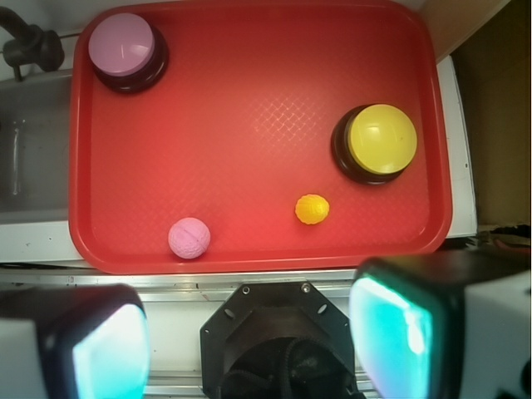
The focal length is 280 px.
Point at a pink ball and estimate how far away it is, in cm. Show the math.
Location: (189, 238)
Edge pixels: (172, 251), (205, 226)
Apparent span = √((205 - 172)² + (251 - 226)²) = 41 px
Actual span ≈ 4.0 cm
Distance = focal length × actual span / apparent span = 280 × 4.0 / 41 = 27.3 cm
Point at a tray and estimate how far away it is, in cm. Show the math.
Location: (248, 125)
Edge pixels: (71, 140), (444, 129)
Apparent span = √((444 - 71)² + (140 - 129)²) = 373 px
Actual span ≈ 40.7 cm
Distance = focal length × actual span / apparent span = 280 × 40.7 / 373 = 30.6 cm
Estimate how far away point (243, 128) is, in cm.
30.1
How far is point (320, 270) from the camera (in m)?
0.287
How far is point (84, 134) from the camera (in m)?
0.289
